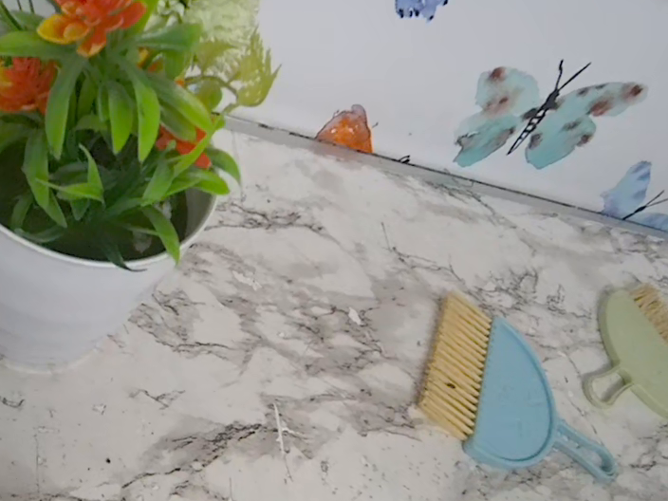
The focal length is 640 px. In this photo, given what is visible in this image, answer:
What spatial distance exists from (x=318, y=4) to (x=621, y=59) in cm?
25.6

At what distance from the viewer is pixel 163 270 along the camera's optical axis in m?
0.26

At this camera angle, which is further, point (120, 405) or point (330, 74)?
point (330, 74)

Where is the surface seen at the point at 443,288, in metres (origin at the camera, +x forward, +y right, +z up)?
(0.538, 0.075, -0.032)

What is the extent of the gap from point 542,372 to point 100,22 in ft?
1.43

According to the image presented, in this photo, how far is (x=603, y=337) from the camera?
61.2 centimetres

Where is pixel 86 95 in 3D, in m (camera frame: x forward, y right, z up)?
(0.219, -0.085, 0.051)

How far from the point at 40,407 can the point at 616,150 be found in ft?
1.90

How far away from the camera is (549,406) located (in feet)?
1.71

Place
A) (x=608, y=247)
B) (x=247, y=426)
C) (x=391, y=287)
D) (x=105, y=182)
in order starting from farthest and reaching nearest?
(x=608, y=247)
(x=391, y=287)
(x=247, y=426)
(x=105, y=182)

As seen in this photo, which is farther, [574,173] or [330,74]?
[574,173]

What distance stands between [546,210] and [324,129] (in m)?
0.22

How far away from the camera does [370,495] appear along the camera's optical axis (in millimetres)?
393

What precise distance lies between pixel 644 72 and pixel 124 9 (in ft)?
1.78

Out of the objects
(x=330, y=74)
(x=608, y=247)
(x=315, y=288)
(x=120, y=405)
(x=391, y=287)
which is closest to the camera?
(x=120, y=405)

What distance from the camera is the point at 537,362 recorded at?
1.765 ft

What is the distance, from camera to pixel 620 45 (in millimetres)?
615

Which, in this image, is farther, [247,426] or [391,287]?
[391,287]

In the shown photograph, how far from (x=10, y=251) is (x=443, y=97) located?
43.9cm

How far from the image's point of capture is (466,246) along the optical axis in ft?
1.92

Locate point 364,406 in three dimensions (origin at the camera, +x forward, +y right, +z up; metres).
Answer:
(0.428, 0.018, -0.095)

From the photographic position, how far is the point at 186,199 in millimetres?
274

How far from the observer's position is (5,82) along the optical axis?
0.22 m
